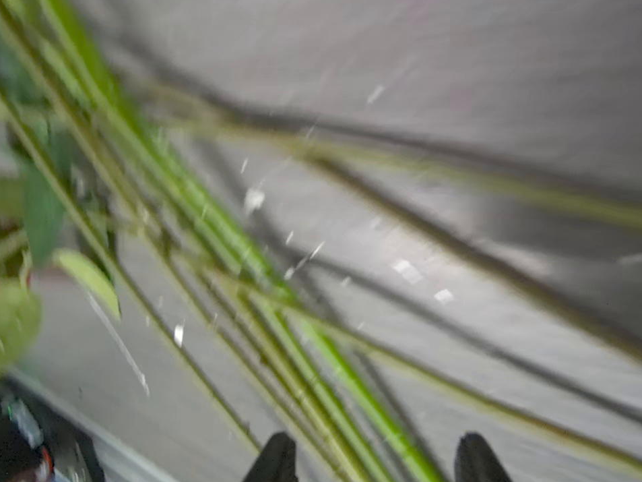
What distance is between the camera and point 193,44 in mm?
158

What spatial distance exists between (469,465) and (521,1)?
89mm

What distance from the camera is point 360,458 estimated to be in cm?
18.6

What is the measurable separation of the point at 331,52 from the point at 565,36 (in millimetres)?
62

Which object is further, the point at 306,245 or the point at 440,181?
the point at 306,245

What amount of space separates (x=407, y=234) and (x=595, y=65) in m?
0.065

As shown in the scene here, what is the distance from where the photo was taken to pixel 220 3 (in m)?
0.143

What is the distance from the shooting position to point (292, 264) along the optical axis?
0.169 meters

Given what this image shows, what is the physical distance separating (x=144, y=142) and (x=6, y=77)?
99 millimetres

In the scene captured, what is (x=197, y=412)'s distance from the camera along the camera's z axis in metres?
0.268

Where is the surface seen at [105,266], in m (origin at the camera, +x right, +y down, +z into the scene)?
(-0.114, 0.011, 0.265)

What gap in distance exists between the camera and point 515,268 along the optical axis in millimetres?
114

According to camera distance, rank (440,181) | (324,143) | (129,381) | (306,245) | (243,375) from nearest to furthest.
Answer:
(440,181), (324,143), (306,245), (243,375), (129,381)

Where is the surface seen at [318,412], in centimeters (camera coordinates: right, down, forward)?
(0.1, 6.4, 19.0)

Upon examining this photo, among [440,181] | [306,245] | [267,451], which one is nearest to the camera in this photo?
[267,451]

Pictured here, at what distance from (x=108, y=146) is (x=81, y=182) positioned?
0.054 meters

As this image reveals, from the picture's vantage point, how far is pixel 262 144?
0.155m

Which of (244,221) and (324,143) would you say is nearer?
(324,143)

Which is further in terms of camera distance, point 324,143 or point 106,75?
point 106,75

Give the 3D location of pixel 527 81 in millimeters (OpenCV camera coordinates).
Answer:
(47, -34, 94)

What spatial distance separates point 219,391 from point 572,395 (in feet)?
0.568

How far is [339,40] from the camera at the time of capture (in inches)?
4.76

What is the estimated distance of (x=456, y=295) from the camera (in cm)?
12.9
